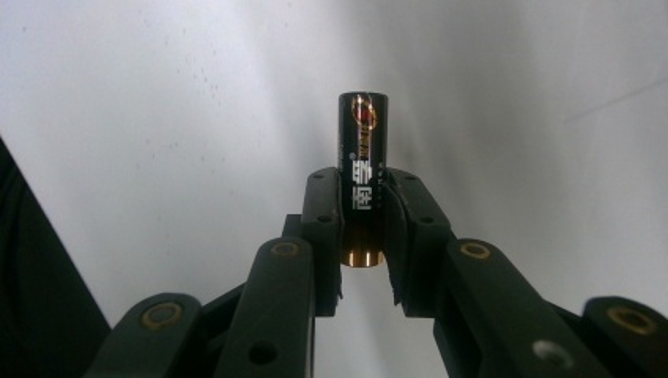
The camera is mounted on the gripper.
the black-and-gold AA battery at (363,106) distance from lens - 96 millimetres
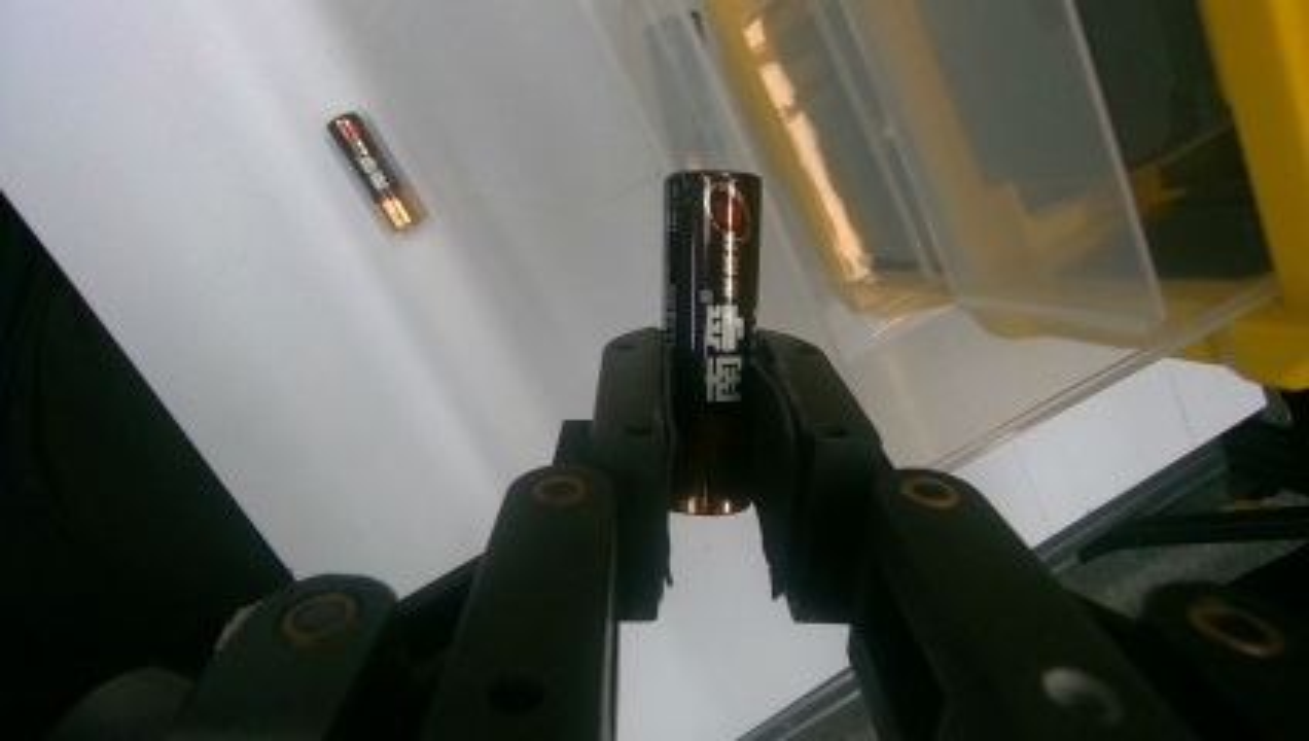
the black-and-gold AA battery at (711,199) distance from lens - 99 millimetres
